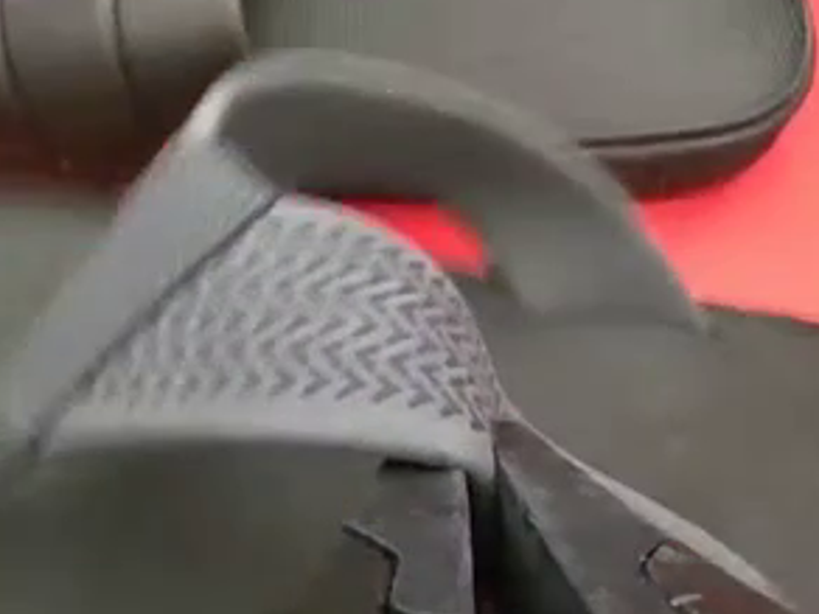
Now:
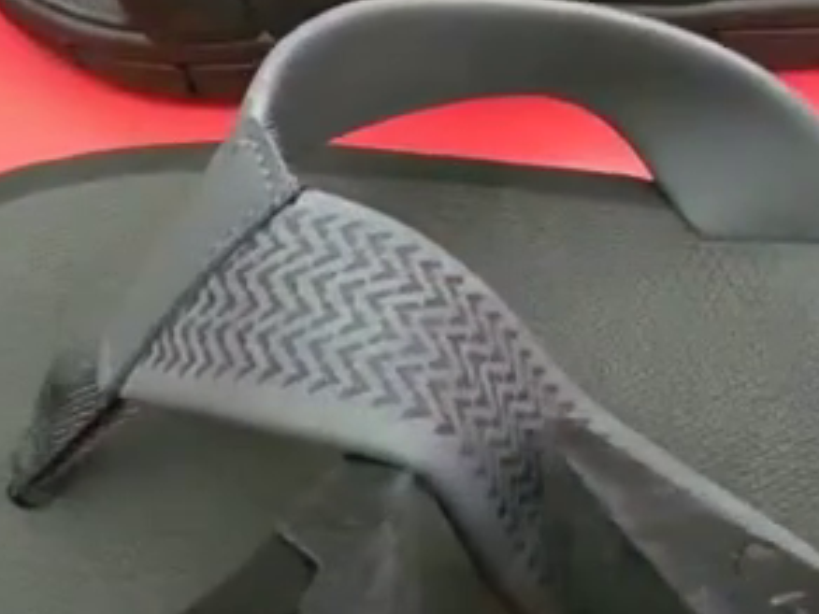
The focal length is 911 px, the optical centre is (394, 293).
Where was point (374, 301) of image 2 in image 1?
moved
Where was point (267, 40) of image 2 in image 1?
[64, 167]
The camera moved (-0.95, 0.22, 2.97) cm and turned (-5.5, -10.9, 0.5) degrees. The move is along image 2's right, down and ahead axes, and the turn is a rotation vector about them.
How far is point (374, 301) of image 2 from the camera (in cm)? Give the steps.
Match in image 1: it moved, so can't triangulate
Depth ≈ 9.6 cm
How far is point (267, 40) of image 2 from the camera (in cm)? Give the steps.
Match in image 1: (64, 167)
Lens distortion: small
Without the rotation = (64, 167) rotated by (5.5, 10.9, -0.5) degrees = (244, 87)
Disparity in y = 87 - 40 = 47 px
Pixels from centre = 87 - 293 = -206 px
Depth = (focal length * move down - pixels from centre * move ahead) / disparity = (911 * 0.22 - (-206) * 2.97) / 47 = (200.42 - (-611.82)) / 47 = 812.24 / 47 = 17.3 cm
